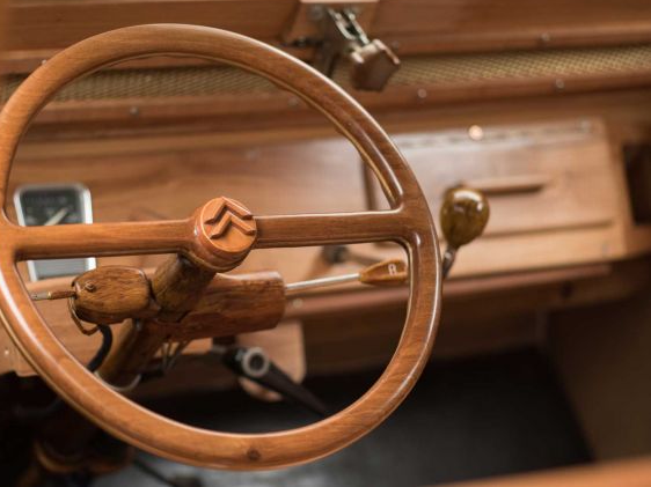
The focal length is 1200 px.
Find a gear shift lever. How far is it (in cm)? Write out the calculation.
Location: (461, 221)
Edges: (444, 277), (472, 189)
Apparent size = √((472 − 444)² + (277 − 189)²) = 92 px
Real size ≈ 9.3 cm
Depth = focal length × real size ÷ apparent size = 1200 × 9.3 ÷ 92 = 121.3 cm
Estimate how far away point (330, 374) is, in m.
1.698
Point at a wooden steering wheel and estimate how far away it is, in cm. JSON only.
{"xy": [187, 243], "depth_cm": 95.5}
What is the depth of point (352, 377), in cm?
168.8
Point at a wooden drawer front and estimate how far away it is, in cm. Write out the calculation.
Location: (521, 172)
Edges: (403, 154), (616, 189)
Apparent size = √((616 − 403)² + (189 − 154)²) = 216 px
Real size ≈ 27.2 cm
Depth = focal length × real size ÷ apparent size = 1200 × 27.2 ÷ 216 = 151.1 cm
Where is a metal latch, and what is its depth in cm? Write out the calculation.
Location: (352, 50)
Edges: (314, 12), (386, 82)
Apparent size = √((386 − 314)² + (82 − 12)²) = 100 px
Real size ≈ 10.7 cm
Depth = focal length × real size ÷ apparent size = 1200 × 10.7 ÷ 100 = 128.4 cm
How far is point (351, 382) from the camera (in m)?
1.680
